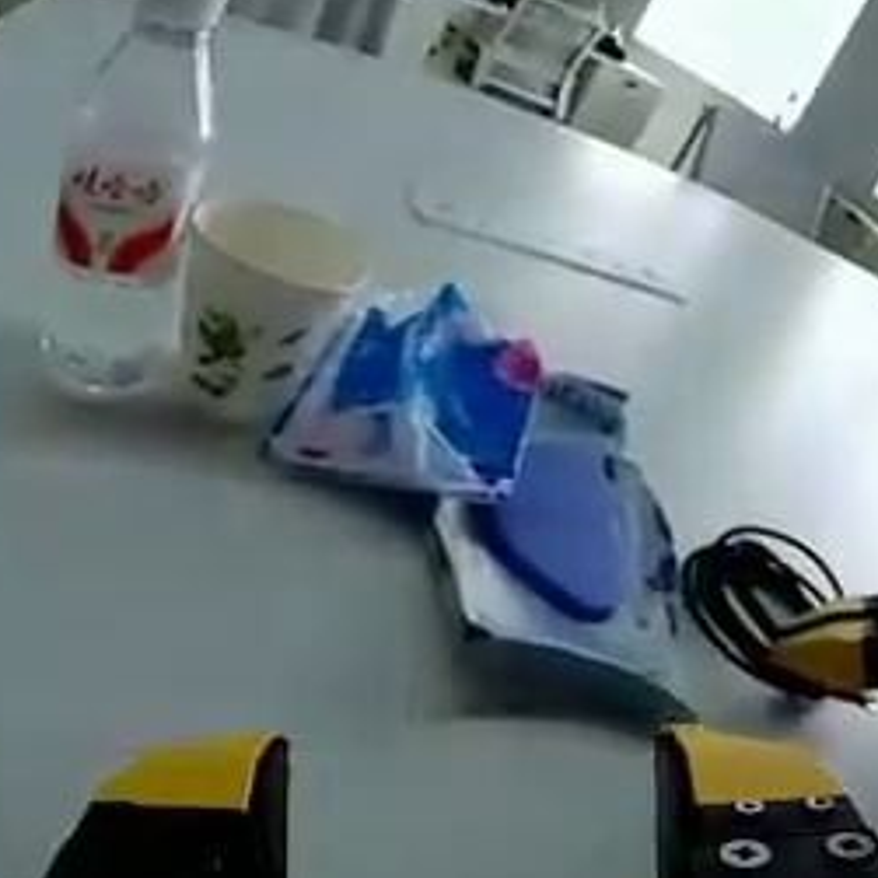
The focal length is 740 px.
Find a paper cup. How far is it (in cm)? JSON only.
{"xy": [246, 302], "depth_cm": 26.2}
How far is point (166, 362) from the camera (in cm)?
31.3
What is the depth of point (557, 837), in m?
0.22
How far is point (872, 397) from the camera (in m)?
0.77
